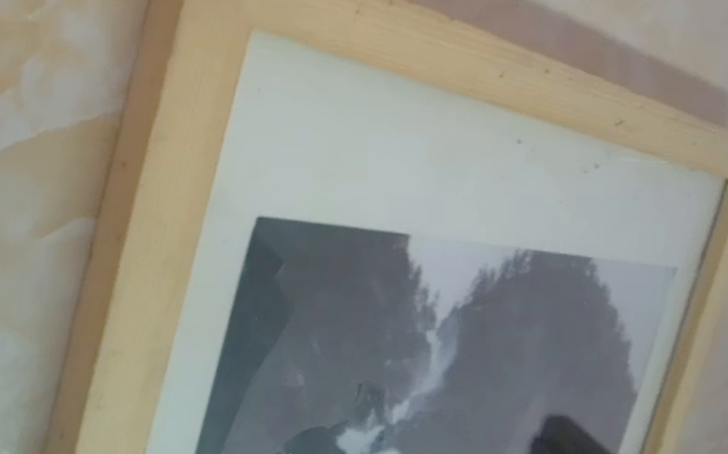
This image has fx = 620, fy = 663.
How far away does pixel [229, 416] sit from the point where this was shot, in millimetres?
Approx. 207 mm.

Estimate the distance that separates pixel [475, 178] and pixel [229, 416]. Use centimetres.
Approx. 12.1 cm.

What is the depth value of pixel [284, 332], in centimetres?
Approx. 21.2 cm.

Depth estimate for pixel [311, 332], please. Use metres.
Approx. 0.220 m.

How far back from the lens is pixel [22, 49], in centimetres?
Approx. 12.8 cm.

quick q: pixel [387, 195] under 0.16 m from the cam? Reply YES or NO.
NO.

